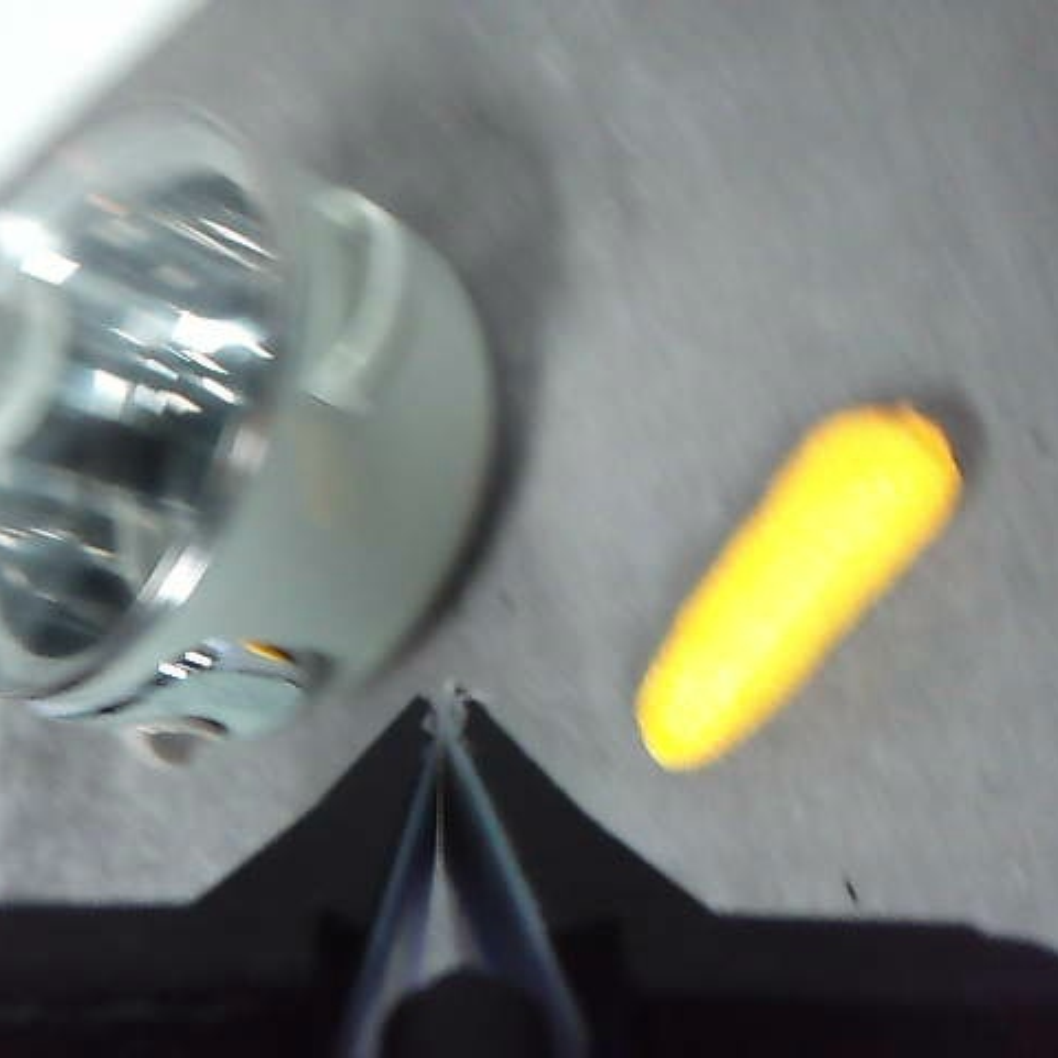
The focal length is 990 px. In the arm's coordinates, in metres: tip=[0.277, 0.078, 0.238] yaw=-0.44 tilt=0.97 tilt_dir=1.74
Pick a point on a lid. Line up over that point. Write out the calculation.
Lid: at (95, 364)
Spot straight below the gripper: (937, 829)
Error right in the image ~ -0.293 m
Error up in the image ~ 0.206 m
Image right, in the arm's axes = (cos(yaw), sin(yaw)) = (cos(-0.44), sin(-0.44)) = (0.905, -0.426)
Image up, in the arm's axes = (-sin(yaw), cos(yaw)) = (0.426, 0.905)
Move = error right * image right + error up * image up = -0.293 * (0.905, -0.426) + 0.206 * (0.426, 0.905) = (-0.177, 0.311) m
Target = tip + move = (0.277, 0.078) + (-0.177, 0.311) = (0.100, 0.389) m
Distance to move = sqrt((-0.177)**2 + 0.311**2) = 0.358 m
Lined up before moving (within 0.02 m)? 0.358 >= 0.02, so no
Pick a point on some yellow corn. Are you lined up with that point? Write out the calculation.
Yellow corn: at (865, 494)
Spot straight below the gripper: (937, 829)
Error right in the image ~ 0.006 m (measured parallel to the ground, though from here the point appears left of the landing spot)
Error up in the image ~ 0.092 m
Image right, in the arm's axes = (cos(yaw), sin(yaw)) = (cos(-0.44), sin(-0.44)) = (0.905, -0.426)
Image up, in the arm's axes = (-sin(yaw), cos(yaw)) = (0.426, 0.905)
Move = error right * image right + error up * image up = 0.006 * (0.905, -0.426) + 0.092 * (0.426, 0.905) = (0.045, 0.081) m
Target = tip + move = (0.277, 0.078) + (0.045, 0.081) = (0.322, 0.159) m
Distance to move = sqrt(0.045**2 + 0.081**2) = 0.093 m
Lined up (within 0.02 m)? 0.093 >= 0.02, so no
